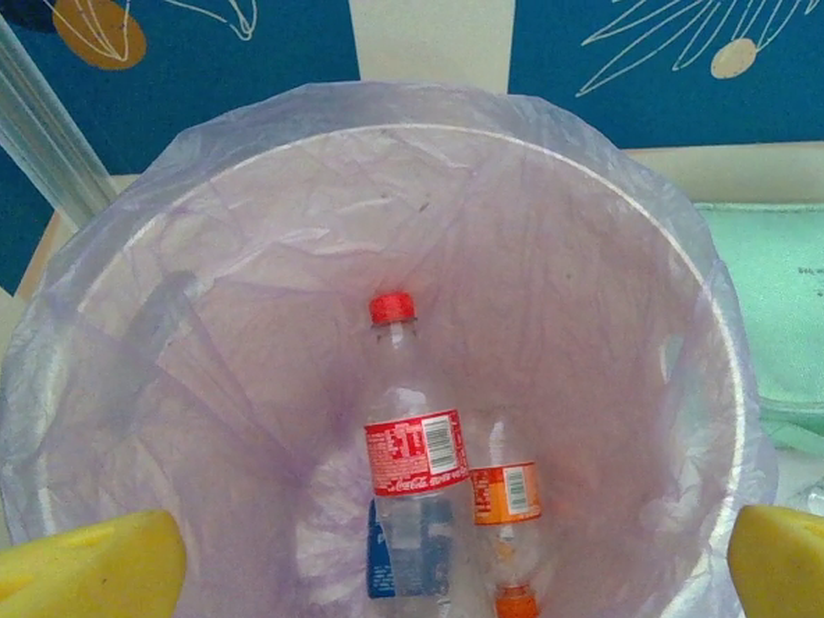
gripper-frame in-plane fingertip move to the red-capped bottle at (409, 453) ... 0.024 m to the left; 0.140 m down
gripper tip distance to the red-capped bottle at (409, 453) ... 0.247 m
